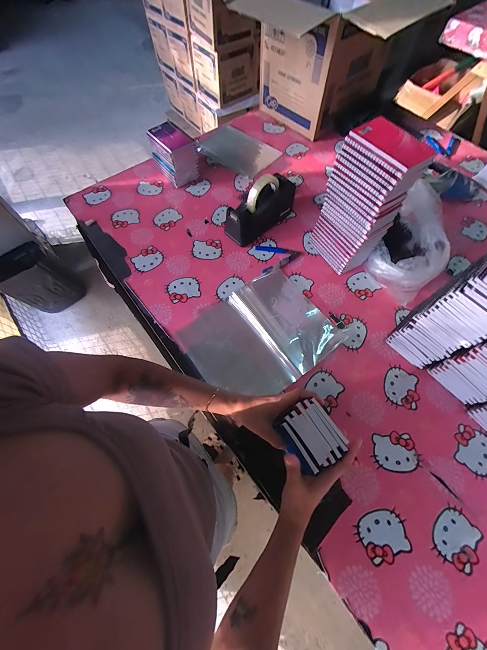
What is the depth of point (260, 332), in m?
0.592
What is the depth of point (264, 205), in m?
0.665
